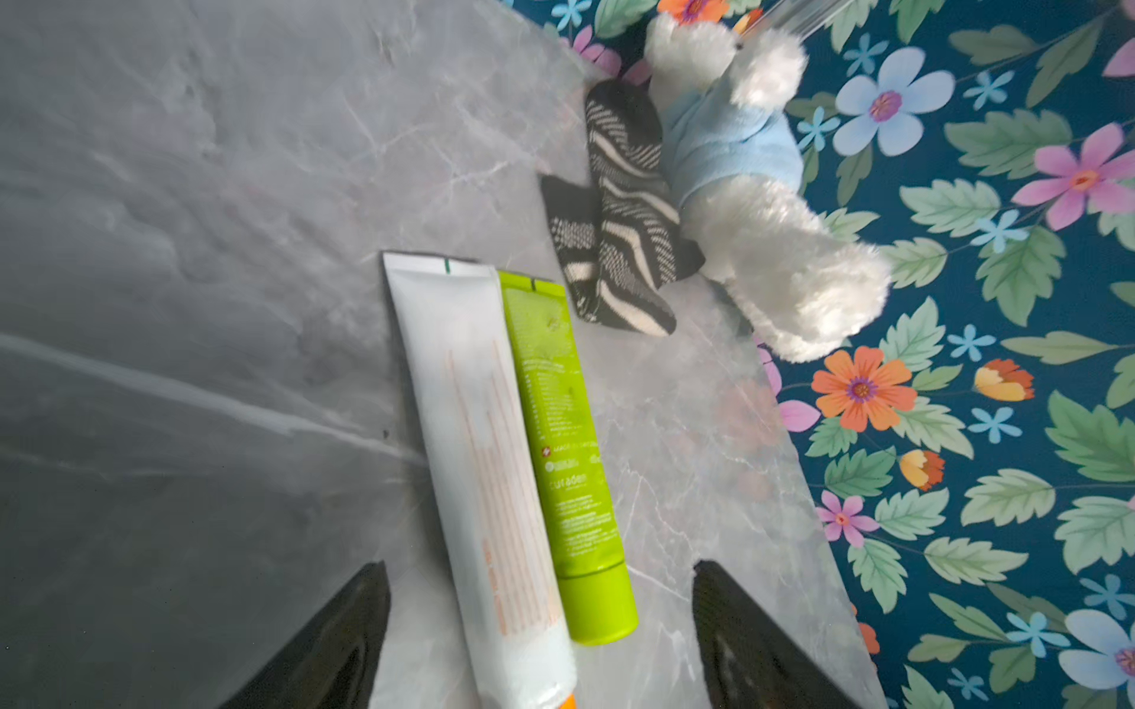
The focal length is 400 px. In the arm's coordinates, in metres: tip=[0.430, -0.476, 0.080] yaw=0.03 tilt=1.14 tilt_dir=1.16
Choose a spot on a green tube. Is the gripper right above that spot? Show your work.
Green tube: pixel (589, 559)
Going straight down, the gripper lands at: (449, 581)
Gap right in the image ≈ 0.053 m
Gap up in the image ≈ 0.006 m
Image right, in the arm's axes = (cos(yaw), sin(yaw)) = (cos(0.03), sin(0.03)) = (1.000, 0.030)
Image up, in the arm's axes = (-sin(yaw), cos(yaw)) = (-0.030, 1.000)
Move = gap right · image right + gap up · image up = 0.053 · (1.000, 0.030) + 0.006 · (-0.030, 1.000) = (0.053, 0.008) m
Target = tip + move = (0.430, -0.476) + (0.053, 0.008) = (0.483, -0.468) m
Distance to move = √(0.053² + 0.008²) = 0.054 m
Lined up (within 0.02 m)? 0.054 ≥ 0.02, so no
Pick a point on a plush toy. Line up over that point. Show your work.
Plush toy: pixel (806, 284)
Going straight down, the gripper lands at: (449, 581)
Gap right in the image ≈ 0.179 m
Gap up in the image ≈ 0.152 m
Image right, in the arm's axes = (cos(yaw), sin(yaw)) = (cos(0.03), sin(0.03)) = (1.000, 0.030)
Image up, in the arm's axes = (-sin(yaw), cos(yaw)) = (-0.030, 1.000)
Move = gap right · image right + gap up · image up = 0.179 · (1.000, 0.030) + 0.152 · (-0.030, 1.000) = (0.174, 0.157) m
Target = tip + move = (0.430, -0.476) + (0.174, 0.157) = (0.604, -0.319) m
Distance to move = √(0.174² + 0.157²) = 0.234 m
Lined up before the move (within 0.02 m)? 0.234 ≥ 0.02, so no
